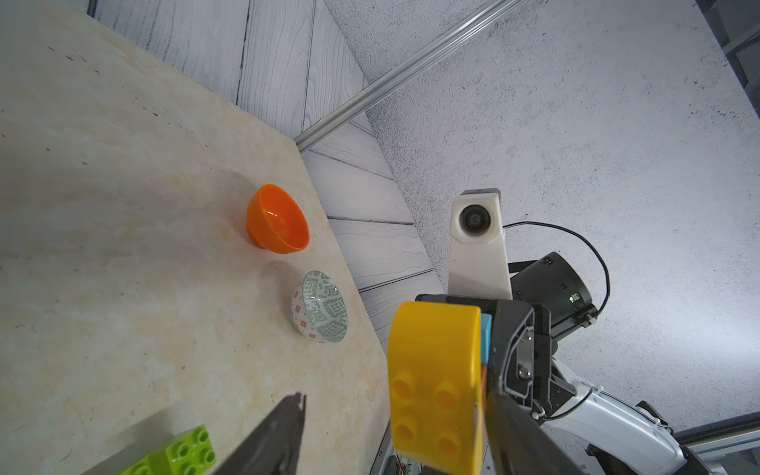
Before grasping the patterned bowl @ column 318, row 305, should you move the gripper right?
Nope
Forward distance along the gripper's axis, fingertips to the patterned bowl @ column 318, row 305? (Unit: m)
0.319 metres
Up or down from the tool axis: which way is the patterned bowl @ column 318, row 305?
Down
